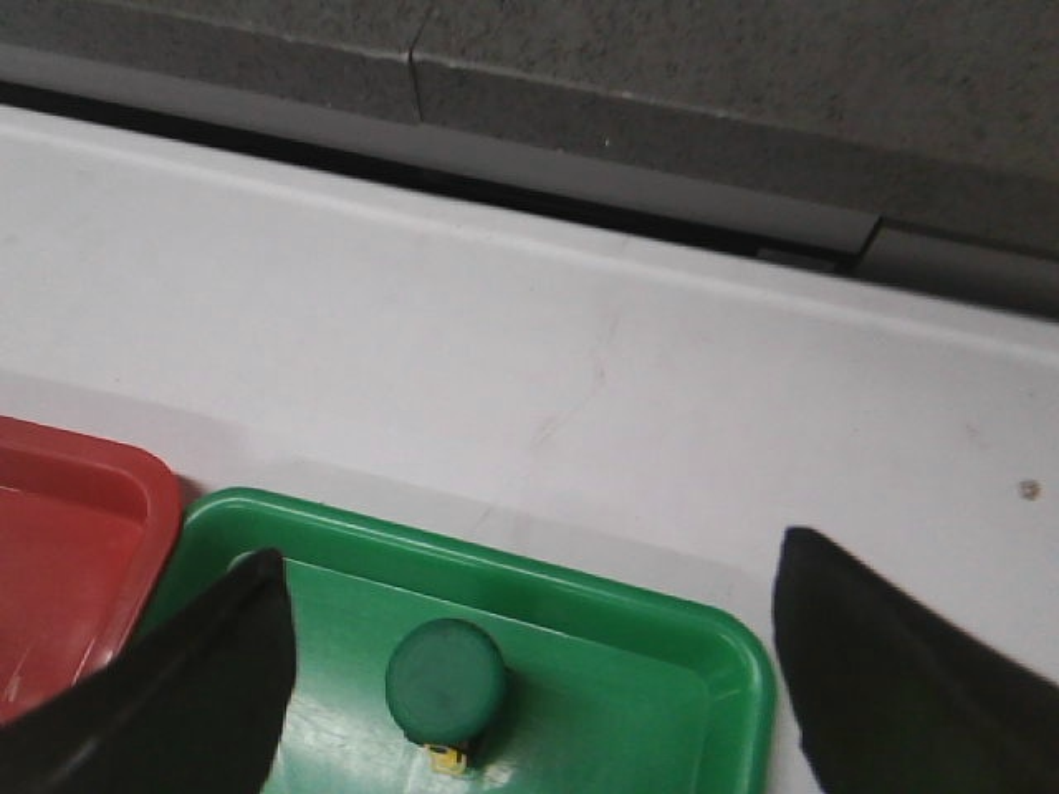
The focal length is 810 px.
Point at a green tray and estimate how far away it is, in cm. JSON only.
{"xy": [641, 693], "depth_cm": 33.0}
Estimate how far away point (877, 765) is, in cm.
8.6
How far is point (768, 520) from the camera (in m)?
0.36
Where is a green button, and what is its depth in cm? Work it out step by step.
Position in the image: (447, 677)
Opposite edges: (386, 682), (505, 682)
Span in pixels = 505 − 386 = 119 px
Physical span ≈ 3.8 cm
Distance = focal length × physical span / span in pixels = 810 × 3.8 / 119 = 25.9 cm
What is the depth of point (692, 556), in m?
0.35
